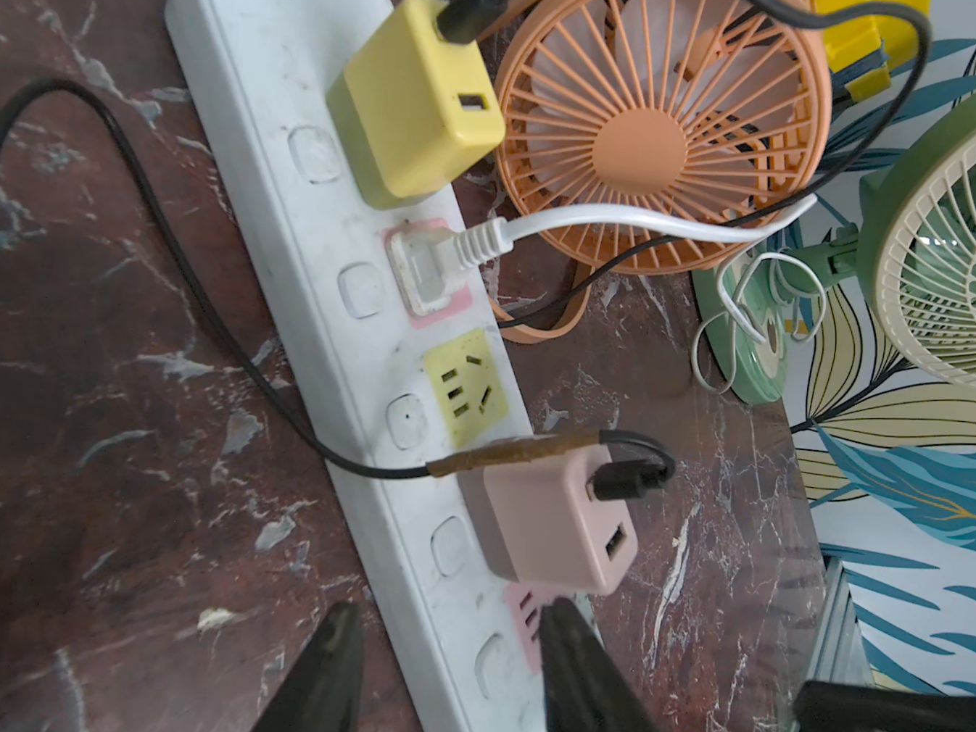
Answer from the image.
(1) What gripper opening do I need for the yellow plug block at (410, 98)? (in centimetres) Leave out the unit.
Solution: 5.0
